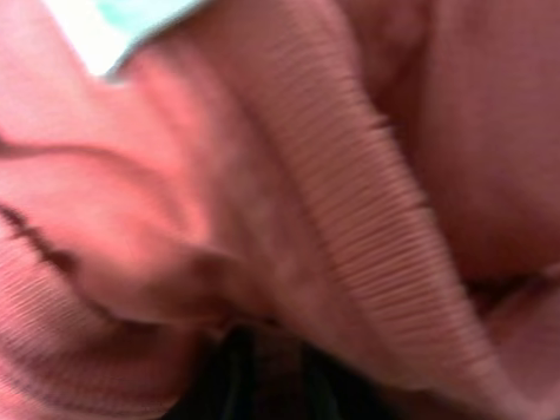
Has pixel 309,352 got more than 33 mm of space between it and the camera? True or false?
True
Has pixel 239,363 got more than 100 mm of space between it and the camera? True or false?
False
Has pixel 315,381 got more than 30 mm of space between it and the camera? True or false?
True
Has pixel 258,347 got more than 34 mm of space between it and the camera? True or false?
True
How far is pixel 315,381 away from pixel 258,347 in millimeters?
16
